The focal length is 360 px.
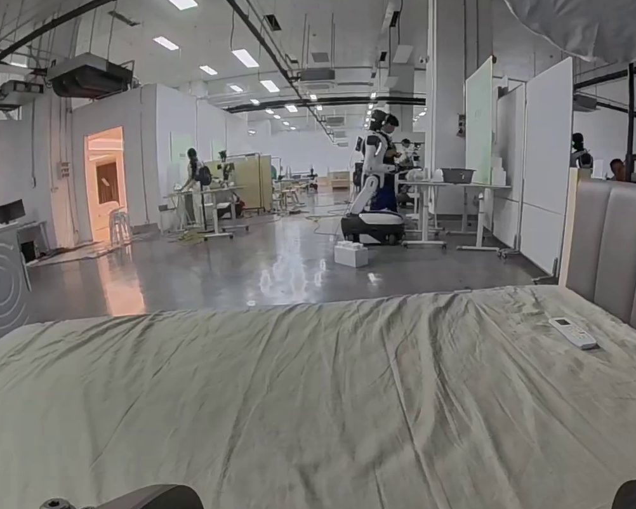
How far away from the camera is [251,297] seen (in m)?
2.757

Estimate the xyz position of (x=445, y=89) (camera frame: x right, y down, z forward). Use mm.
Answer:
(1911, -2774, 5299)

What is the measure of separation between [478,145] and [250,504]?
4187 millimetres

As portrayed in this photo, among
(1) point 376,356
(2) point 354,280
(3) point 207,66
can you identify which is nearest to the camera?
(1) point 376,356

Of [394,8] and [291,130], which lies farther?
[291,130]

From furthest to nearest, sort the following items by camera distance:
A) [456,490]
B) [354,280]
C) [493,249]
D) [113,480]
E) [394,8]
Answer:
[394,8] → [493,249] → [354,280] → [113,480] → [456,490]

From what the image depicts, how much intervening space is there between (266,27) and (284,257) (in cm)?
594.2

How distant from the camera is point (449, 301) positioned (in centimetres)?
90.4

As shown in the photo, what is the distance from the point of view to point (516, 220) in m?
3.194

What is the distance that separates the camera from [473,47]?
5.109 m

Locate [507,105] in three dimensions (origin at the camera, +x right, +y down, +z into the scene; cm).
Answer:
(192.3, -170.9, 335.0)

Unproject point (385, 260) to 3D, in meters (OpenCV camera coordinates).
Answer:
(0.639, 0.053, 3.396)

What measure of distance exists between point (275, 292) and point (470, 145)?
2.945 m

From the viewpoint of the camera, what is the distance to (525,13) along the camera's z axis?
0.876 m

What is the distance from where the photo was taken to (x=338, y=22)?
692.4cm

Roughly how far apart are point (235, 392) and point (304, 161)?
7.024 metres

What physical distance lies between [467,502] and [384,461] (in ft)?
0.392

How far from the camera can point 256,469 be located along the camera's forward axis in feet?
1.328

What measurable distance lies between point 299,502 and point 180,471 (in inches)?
6.87

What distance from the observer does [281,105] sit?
719.0cm

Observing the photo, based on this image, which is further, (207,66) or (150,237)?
(207,66)

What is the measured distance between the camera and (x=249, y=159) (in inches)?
279.84

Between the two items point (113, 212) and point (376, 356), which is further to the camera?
point (113, 212)
